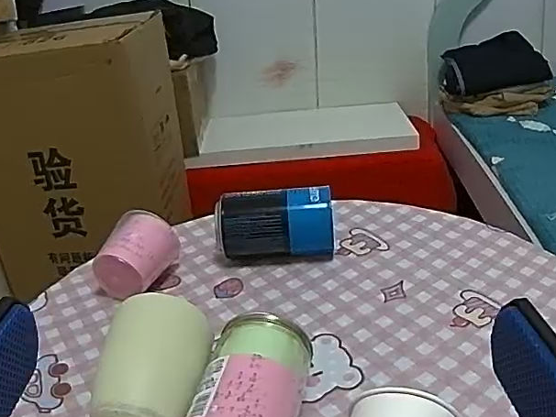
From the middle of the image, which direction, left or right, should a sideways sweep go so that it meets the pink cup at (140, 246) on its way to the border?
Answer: left
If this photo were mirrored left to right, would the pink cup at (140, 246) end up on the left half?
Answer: no
